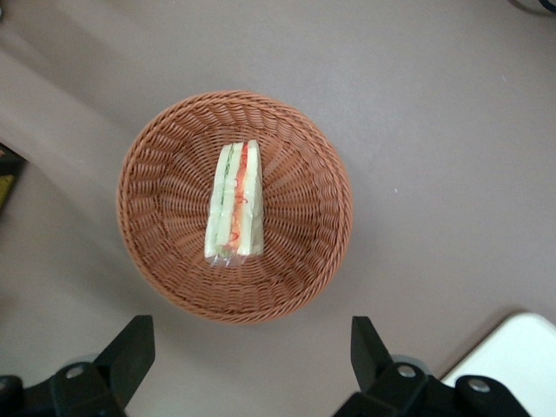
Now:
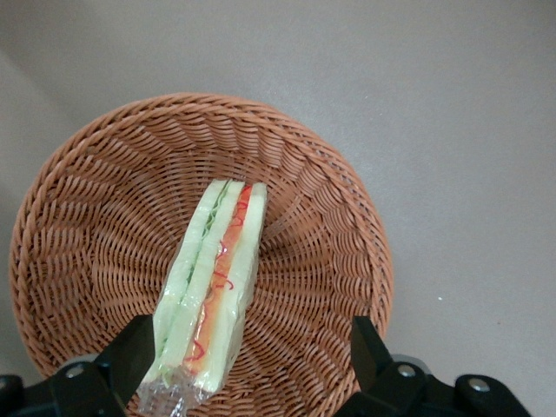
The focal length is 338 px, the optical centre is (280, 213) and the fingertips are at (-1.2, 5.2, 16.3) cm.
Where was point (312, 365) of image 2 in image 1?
[316, 251]
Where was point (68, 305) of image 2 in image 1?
[156, 246]
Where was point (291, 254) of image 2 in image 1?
[285, 181]
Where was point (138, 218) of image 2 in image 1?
[184, 182]
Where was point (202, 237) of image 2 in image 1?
[224, 179]
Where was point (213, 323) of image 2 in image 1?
[240, 221]
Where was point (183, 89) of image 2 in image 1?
[191, 92]
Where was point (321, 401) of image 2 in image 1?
[322, 268]
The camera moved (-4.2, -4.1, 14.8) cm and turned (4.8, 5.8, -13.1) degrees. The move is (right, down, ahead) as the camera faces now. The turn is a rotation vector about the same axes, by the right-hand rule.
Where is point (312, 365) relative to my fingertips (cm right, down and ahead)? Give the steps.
In image 1: (316, 251)
Lens distortion: small
Corrected for the turn = (316, 251) rotated by (-4.8, -5.8, 13.1) degrees = (269, 283)
Parallax in y = 283 − 365 = -82 px
Pixels from centre = 283 − 213 = 70 px
Depth = (focal length × move down − pixels from centre × move ahead) ÷ parallax = (338 × (-4.1) − 70 × 14.8) ÷ (-82) = (-1385.8 − 1036) ÷ (-82) = -2421.8 ÷ (-82) = 29.5 cm
Right of the camera = (x − centre x) × depth ÷ focal length = (312 − 280) × 29.5 ÷ 338 = 2.8 cm
Down from the camera = (y − centre y) × depth ÷ focal length = (365 − 213) × 29.5 ÷ 338 = 13.3 cm
Offset = (right, down, depth) − fingertips = (2.8, 13.3, 29.5) − (-1.2, 5.2, 16.3) = (4.0, 8.1, 13.2) cm
Between the fingers? no
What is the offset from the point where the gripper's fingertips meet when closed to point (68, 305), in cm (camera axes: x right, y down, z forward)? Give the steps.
In image 1: (156, 246)
Lens distortion: small
Corrected for the turn = (156, 246) rotated by (-4.8, -5.8, 13.1) degrees = (107, 242)
Parallax in y = 242 − 305 = -63 px
Pixels from centre = 242 − 213 = 29 px
Depth = (focal length × move down − pixels from centre × move ahead) ÷ parallax = (338 × (-4.1) − 29 × 14.8) ÷ (-63) = (-1385.8 − 429.2) ÷ (-63) = -1815 ÷ (-63) = 28.8 cm
Right of the camera ≈ -18.2 cm
Down from the camera ≈ 8.0 cm
Offset = (right, down, depth) − fingertips = (-18.2, 8.0, 28.8) − (-1.2, 5.2, 16.3) = (-17.0, 2.8, 12.5) cm
Between the fingers? no
